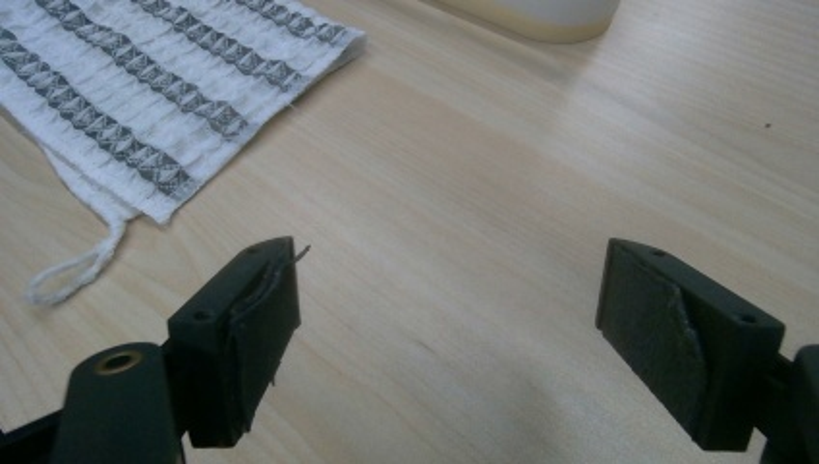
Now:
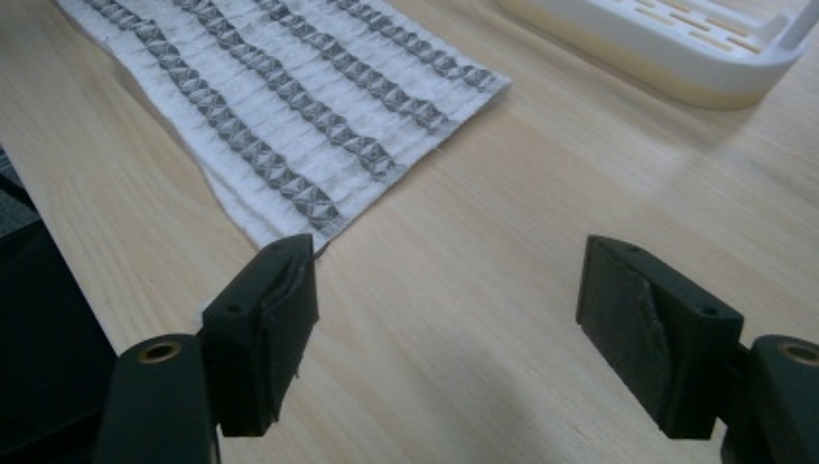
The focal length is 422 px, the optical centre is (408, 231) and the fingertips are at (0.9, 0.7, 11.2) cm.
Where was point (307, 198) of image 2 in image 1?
[152, 164]
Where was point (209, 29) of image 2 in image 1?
[50, 11]
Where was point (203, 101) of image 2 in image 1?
[43, 83]
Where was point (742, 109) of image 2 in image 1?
[590, 39]
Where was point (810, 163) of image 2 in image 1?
[655, 86]
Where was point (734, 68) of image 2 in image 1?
out of view
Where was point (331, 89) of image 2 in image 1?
[184, 60]
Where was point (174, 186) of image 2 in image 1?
[12, 171]
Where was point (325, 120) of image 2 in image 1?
[175, 89]
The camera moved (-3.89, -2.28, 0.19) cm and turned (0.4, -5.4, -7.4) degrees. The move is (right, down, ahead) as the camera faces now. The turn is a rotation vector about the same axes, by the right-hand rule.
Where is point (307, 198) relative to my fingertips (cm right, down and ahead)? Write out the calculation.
In image 1: (152, 164)
Lens distortion: small
Corrected for the turn = (152, 164) rotated by (-0.4, 5.4, 7.4) degrees = (214, 142)
Shift in x = 214 - 307 = -93 px
Pixels from centre = 214 - 408 = -194 px
Depth = (focal length * move right - pixels from centre * move ahead) / shift = (422 * (-3.89) - (-194) * 0.19) / (-93) = (-1641.58 - (-36.86)) / (-93) = -1604.72 / (-93) = 17.3 cm
Right of the camera = (x - centre x) * depth / focal length = (307 - 408) * 17.3 / 422 = -4.1 cm
Down from the camera = (y - centre y) * depth / focal length = (198 - 231) * 17.3 / 422 = -1.4 cm
From the fingertips = (right, down, depth) - fingertips = (-4.1, -1.4, 17.3) - (0.9, 0.7, 11.2) = (-5.0, -2.1, 6.1) cm
Would the fingertips close on that exact spot? no
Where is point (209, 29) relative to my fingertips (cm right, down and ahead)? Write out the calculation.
In image 1: (50, 11)
Lens distortion: small
Corrected for the turn = (50, 11) rotated by (-0.4, 5.4, 7.4) degrees = (143, -9)
Shift in x = 143 - 209 = -66 px
Pixels from centre = 143 - 408 = -265 px
Depth = (focal length * move right - pixels from centre * move ahead) / shift = (422 * (-3.89) - (-265) * 0.19) / (-66) = (-1641.58 - (-50.35)) / (-66) = -1591.23 / (-66) = 24.1 cm
Right of the camera: about -11.5 cm
Down from the camera: about -11.7 cm
From the fingertips = (right, down, depth) - fingertips = (-11.5, -11.7, 24.1) - (0.9, 0.7, 11.2) = (-12.4, -12.4, 12.9) cm
Would the fingertips close on that exact spot? no
